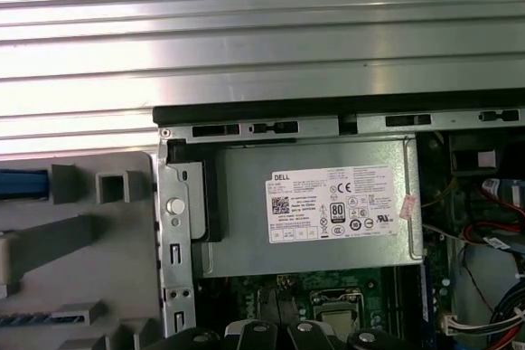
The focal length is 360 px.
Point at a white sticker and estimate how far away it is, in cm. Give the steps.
Position in the image: (346, 202)
Edges: (266, 208), (394, 198)
Span in the image = √((394 - 266)² + (208 - 198)²) = 128 px
Actual span ≈ 7.7 cm
Depth = focal length · actual span / span in the image = 360 · 7.7 / 128 = 21.7 cm
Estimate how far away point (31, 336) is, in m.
0.354
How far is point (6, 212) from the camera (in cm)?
35.7
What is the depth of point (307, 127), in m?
0.206
